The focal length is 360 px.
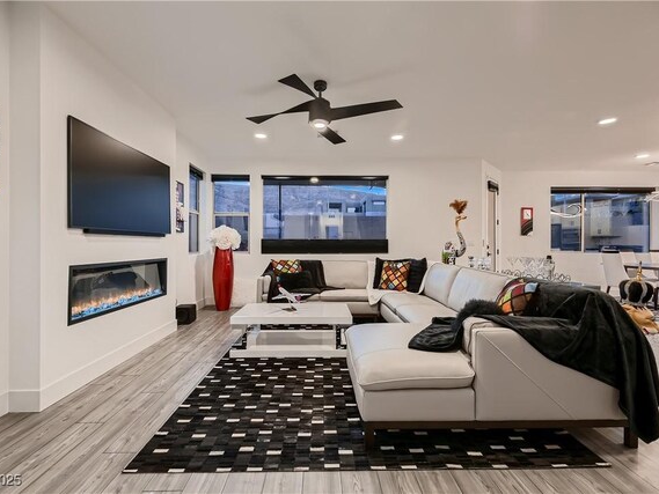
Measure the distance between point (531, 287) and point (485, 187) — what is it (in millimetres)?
4679

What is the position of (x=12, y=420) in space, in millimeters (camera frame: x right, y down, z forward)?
(-1937, 1061, 2160)

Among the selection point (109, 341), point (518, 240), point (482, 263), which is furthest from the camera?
point (518, 240)

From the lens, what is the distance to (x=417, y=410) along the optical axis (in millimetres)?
1897

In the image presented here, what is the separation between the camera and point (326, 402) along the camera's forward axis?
8.10 feet

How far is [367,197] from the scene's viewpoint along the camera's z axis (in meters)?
6.51

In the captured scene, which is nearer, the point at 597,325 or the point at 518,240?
the point at 597,325

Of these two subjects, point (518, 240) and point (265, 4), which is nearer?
point (265, 4)

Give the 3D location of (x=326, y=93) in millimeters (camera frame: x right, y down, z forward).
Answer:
(-36, -1561, 3616)

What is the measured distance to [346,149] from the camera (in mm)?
5816

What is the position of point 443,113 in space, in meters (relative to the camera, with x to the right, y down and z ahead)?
(1.34, -1.58, 4.23)

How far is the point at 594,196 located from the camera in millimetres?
7759

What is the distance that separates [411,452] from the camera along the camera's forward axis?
6.16 feet

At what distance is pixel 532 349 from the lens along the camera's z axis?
1916 millimetres

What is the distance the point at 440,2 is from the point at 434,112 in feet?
6.52

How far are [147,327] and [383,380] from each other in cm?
285

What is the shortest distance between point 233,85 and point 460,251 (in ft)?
11.9

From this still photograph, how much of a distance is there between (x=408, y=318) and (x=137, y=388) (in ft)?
7.67

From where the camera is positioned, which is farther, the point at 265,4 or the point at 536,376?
the point at 265,4

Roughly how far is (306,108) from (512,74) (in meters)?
1.89

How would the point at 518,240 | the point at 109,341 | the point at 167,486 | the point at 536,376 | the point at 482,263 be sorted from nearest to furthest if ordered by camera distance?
the point at 167,486 → the point at 536,376 → the point at 109,341 → the point at 482,263 → the point at 518,240

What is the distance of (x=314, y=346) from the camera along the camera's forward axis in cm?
358

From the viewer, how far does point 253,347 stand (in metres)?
3.50
